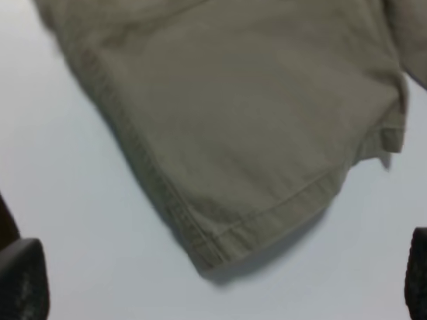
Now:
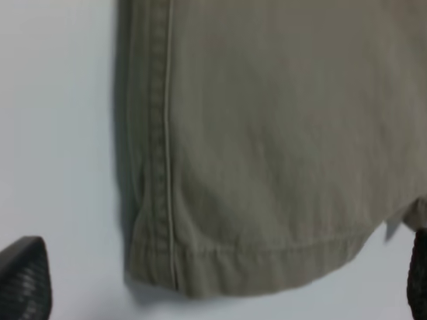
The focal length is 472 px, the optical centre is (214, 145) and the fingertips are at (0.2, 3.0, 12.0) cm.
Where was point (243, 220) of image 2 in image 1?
[236, 203]
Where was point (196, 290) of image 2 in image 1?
[231, 255]
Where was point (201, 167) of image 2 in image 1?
[195, 187]
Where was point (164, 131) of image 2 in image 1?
[163, 181]
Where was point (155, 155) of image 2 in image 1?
[166, 195]
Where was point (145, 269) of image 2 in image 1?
[203, 260]
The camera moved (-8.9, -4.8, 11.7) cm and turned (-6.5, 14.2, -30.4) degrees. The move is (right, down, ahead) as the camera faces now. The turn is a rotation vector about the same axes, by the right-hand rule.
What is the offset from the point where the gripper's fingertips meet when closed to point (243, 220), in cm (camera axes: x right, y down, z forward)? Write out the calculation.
Same point in image 1: (236, 203)
Lens distortion: small
Without the rotation = (236, 203) rotated by (6.5, -14.2, 30.4) degrees = (104, 124)
Disparity in x = 104 - 243 = -139 px
Pixels from centre = 104 - 214 = -110 px
Depth = (focal length · move right - pixels from centre · move ahead) / disparity = (472 · (-8.9) - (-110) · 11.7) / (-139) = (-4200.8 - (-1287)) / (-139) = -2913.8 / (-139) = 21.0 cm
Right of the camera = (x - centre x) · depth / focal length = (243 - 214) · 21.0 / 472 = 1.3 cm
Down from the camera = (y - centre y) · depth / focal length = (220 - 145) · 21.0 / 472 = 3.3 cm
Offset = (right, down, depth) - fingertips = (1.3, 3.3, 21.0) - (0.2, 3.0, 12.0) = (1.1, 0.3, 9.0) cm
Would closing now pinch that exact spot? no
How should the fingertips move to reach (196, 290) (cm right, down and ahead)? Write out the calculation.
Same point in image 1: (231, 255)
Lens distortion: small
Without the rotation = (231, 255) rotated by (6.5, -14.2, 30.4) degrees = (73, 167)
Disparity in x = 73 - 196 = -123 px
Pixels from centre = 73 - 214 = -141 px
Depth = (focal length · move right - pixels from centre · move ahead) / disparity = (472 · (-8.9) - (-141) · 11.7) / (-123) = (-4200.8 - (-1649.7)) / (-123) = -2551.1 / (-123) = 20.7 cm
Right of the camera = (x - centre x) · depth / focal length = (196 - 214) · 20.7 / 472 = -0.8 cm
Down from the camera = (y - centre y) · depth / focal length = (290 - 145) · 20.7 / 472 = 6.4 cm
Offset = (right, down, depth) - fingertips = (-0.8, 6.4, 20.7) - (0.2, 3.0, 12.0) = (-1.0, 3.4, 8.7) cm
Would closing now pinch that exact spot? no
